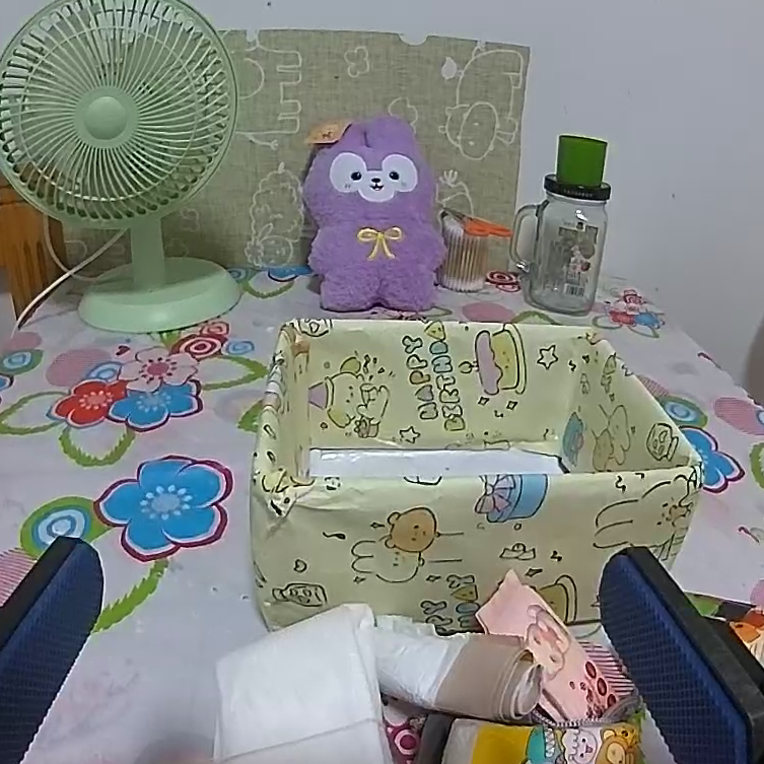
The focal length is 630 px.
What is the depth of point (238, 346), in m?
0.557
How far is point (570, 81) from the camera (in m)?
0.664
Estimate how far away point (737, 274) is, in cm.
78.7
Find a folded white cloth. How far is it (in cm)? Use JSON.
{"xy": [296, 733], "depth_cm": 19.2}
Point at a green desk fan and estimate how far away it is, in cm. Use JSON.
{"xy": [118, 153], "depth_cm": 45.9}
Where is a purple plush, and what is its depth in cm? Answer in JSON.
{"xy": [369, 211], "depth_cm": 60.9}
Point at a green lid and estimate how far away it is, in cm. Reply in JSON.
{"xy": [581, 160], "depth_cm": 57.7}
